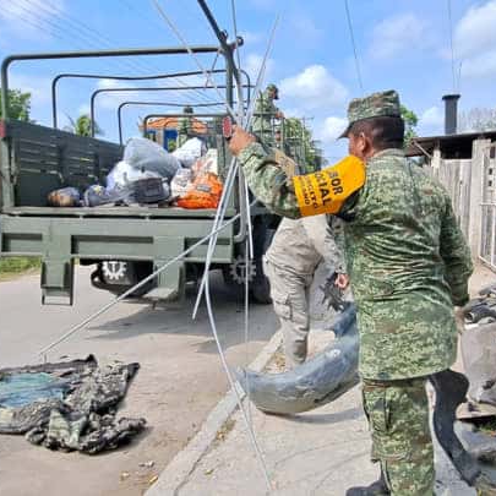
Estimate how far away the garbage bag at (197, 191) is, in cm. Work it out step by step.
Opposite edges: (177, 198), (220, 197)
Physical span: about 36.4 cm
Span in pixels = sqrt((220 - 177)^2 + (198 - 197)^2) = 43 px
Focal length: about 520 px
Distance from the camera = focal length * physical span / span in pixels = 520 * 36.4 / 43 = 440.2 cm
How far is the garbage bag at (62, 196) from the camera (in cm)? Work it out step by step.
Opposite edges: (47, 197), (80, 196)
Physical span: about 30.1 cm
Span in pixels = sqrt((80 - 47)^2 + (197 - 196)^2) = 33 px
Distance from the camera = focal length * physical span / span in pixels = 520 * 30.1 / 33 = 474.3 cm
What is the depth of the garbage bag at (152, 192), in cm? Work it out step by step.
Opposite edges: (128, 196), (170, 193)
Physical span: about 36.5 cm
Span in pixels = sqrt((170 - 128)^2 + (196 - 193)^2) = 42 px
Distance from the camera = focal length * physical span / span in pixels = 520 * 36.5 / 42 = 451.9 cm
